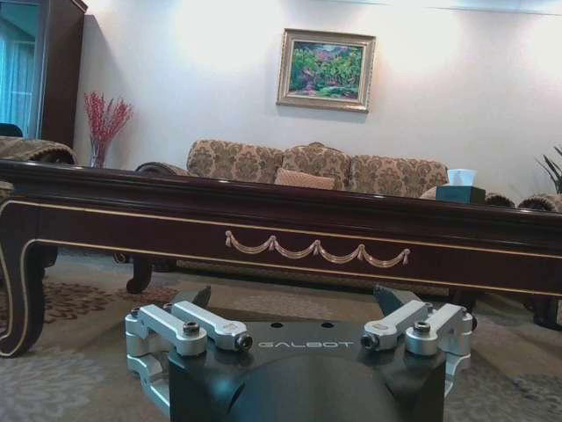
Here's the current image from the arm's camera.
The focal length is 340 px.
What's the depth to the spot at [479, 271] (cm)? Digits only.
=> 83.7
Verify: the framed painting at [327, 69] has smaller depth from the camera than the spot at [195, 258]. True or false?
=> False
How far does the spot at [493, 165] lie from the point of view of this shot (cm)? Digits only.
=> 290.0
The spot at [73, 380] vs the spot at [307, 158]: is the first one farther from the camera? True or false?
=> False
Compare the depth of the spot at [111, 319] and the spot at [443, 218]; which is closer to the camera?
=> spot at [443, 218]
